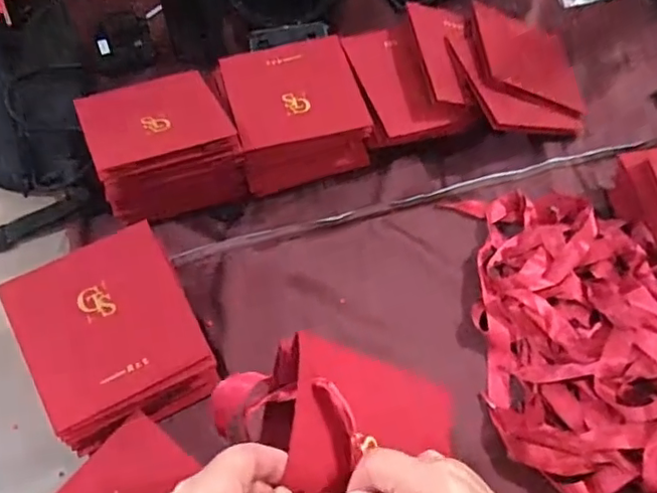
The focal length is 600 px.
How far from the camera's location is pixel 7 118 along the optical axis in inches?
26.75

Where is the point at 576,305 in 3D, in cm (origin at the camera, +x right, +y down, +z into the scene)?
(24.0, 5.7, 58.8)

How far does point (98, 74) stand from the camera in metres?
0.726

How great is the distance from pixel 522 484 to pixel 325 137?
385 millimetres

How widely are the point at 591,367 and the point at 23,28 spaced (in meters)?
0.734

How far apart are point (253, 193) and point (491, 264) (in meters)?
0.271

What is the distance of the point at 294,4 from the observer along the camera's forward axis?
2.632 feet

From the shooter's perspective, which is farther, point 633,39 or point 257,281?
point 633,39

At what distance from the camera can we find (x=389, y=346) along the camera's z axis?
59.0cm

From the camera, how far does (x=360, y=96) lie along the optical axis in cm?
65.5

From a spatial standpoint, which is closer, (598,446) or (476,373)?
(598,446)

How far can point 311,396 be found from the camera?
365 millimetres

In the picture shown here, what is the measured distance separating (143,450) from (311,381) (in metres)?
0.210

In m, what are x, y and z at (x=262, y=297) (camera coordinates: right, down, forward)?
(-0.068, 0.052, 0.603)

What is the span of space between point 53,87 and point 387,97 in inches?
15.73

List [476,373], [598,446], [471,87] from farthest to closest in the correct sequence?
[471,87]
[476,373]
[598,446]

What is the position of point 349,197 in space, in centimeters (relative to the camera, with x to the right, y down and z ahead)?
(2.3, -5.5, 66.9)

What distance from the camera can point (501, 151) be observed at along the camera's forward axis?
0.702 metres

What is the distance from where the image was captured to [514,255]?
2.100ft

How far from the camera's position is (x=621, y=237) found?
608mm

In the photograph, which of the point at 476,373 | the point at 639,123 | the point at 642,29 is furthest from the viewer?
the point at 642,29

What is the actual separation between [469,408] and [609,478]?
0.125 m

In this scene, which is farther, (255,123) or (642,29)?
(642,29)
